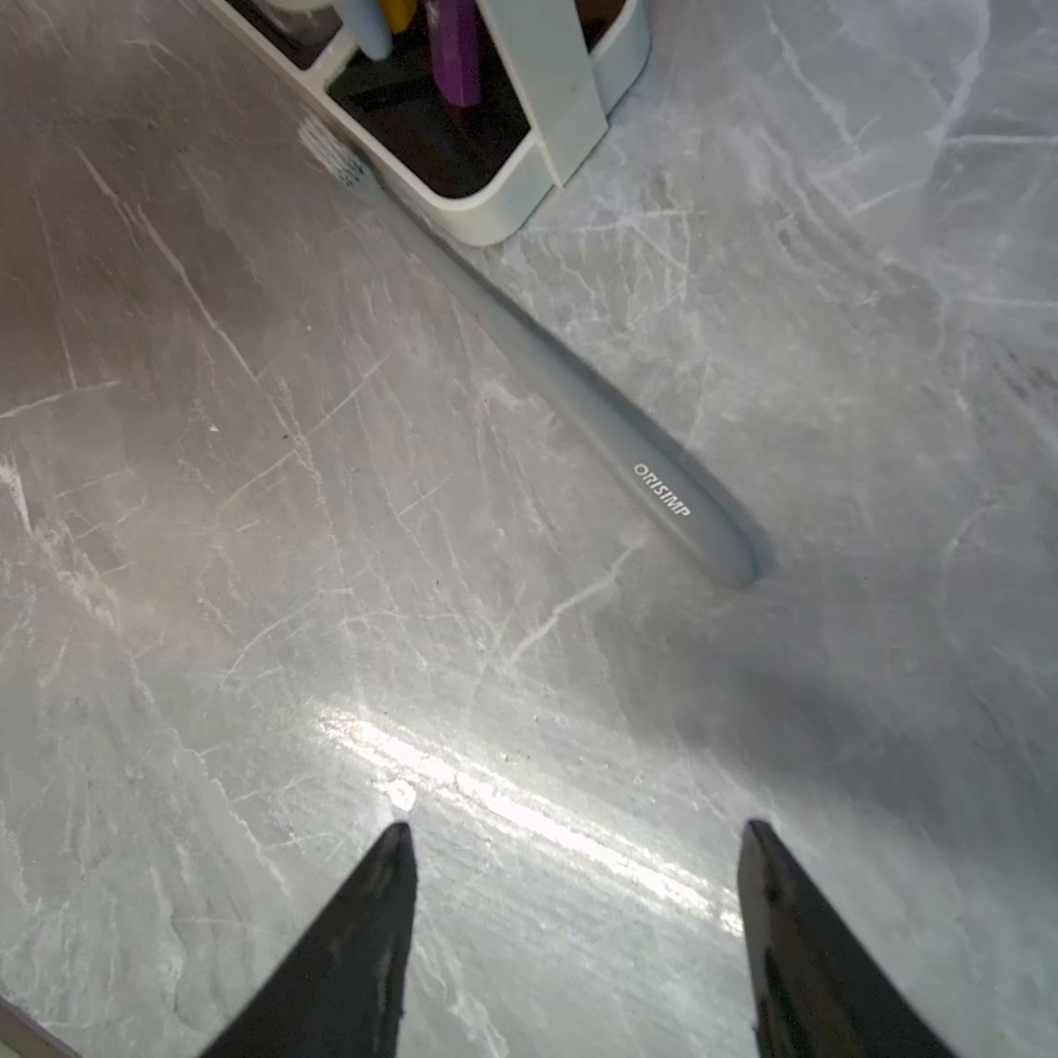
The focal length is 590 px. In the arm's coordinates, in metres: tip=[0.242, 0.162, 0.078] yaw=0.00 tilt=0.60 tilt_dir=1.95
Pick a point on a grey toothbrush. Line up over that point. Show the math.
Grey toothbrush: pixel (575, 384)
Spot straight below the gripper: (642, 741)
Gap right in the image: about -0.019 m
Gap up in the image: about 0.093 m
Image right, in the arm's axes = (cos(yaw), sin(yaw)) = (cos(0.00), sin(0.00)) = (1.000, 0.000)
Image up, in the arm's axes = (-sin(yaw), cos(yaw)) = (0.000, 1.000)
Move = gap right * image right + gap up * image up = -0.019 * (1.000, 0.000) + 0.093 * (0.000, 1.000) = (-0.019, 0.093) m
Goal = tip + move = (0.242, 0.162) + (-0.019, 0.093) = (0.223, 0.255) m
Length of the move = sqrt((-0.019)^2 + 0.093^2) = 0.095 m
Lined up already (within 0.02 m)? 0.095 >= 0.02, so no
